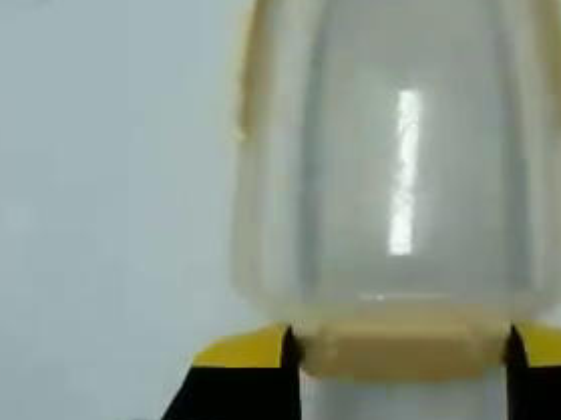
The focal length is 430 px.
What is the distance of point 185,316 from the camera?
0.233 meters

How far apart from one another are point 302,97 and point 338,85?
0.72 inches

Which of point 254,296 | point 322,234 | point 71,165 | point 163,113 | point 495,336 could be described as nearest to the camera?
point 495,336

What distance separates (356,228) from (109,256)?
0.163 m

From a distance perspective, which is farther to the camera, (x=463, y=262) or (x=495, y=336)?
(x=463, y=262)

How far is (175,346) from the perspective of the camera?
233mm

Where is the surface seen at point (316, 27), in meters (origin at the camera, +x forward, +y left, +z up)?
(0.205, -0.016, 0.093)

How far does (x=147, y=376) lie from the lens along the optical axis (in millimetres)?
238

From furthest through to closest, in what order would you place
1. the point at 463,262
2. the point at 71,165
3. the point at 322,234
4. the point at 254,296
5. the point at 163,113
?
the point at 71,165, the point at 163,113, the point at 254,296, the point at 322,234, the point at 463,262

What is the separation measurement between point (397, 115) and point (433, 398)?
137 millimetres

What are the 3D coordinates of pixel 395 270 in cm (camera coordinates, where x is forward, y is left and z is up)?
(17.2, -4.6, -2.6)

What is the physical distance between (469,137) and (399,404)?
0.133 m

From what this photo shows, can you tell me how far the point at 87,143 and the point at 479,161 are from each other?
248 millimetres

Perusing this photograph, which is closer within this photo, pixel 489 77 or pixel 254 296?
pixel 489 77

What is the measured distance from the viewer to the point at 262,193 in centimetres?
20.4

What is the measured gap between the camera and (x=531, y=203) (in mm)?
162

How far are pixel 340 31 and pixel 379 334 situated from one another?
0.152 metres

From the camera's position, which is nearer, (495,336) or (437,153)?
(495,336)

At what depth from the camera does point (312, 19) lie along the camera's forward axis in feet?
0.678

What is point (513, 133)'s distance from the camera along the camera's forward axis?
6.45 inches

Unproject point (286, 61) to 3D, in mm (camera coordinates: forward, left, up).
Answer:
(207, -1, 74)

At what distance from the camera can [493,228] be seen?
162 millimetres

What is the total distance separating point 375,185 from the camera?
0.589 ft
